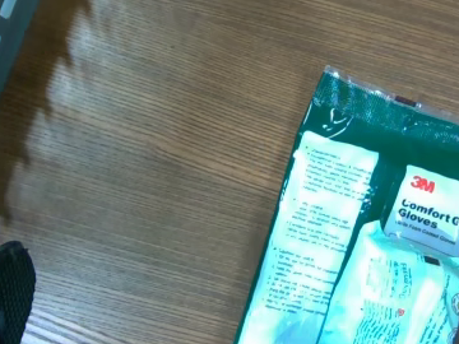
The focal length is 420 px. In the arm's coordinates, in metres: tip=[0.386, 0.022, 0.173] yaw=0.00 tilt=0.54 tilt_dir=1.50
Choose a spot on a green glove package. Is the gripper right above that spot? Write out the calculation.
Green glove package: pixel (385, 193)
Spot straight below the gripper: (237, 191)
Offset right in the picture: about 0.096 m
Offset up in the picture: about 0.001 m
Picture right, in the arm's axes = (cos(yaw), sin(yaw)) = (cos(0.00), sin(0.00)) = (1.000, 0.000)
Picture up, in the arm's axes = (-sin(yaw), cos(yaw)) = (0.000, 1.000)
Move = offset right * picture right + offset up * picture up = 0.096 * (1.000, 0.000) + 0.001 * (0.000, 1.000) = (0.096, 0.001) m
Target = tip + move = (0.386, 0.022) + (0.096, 0.001) = (0.482, 0.023) m
Distance to move = sqrt(0.096^2 + 0.001^2) = 0.096 m
Lined up (within 0.02 m)? 0.096 >= 0.02, so no
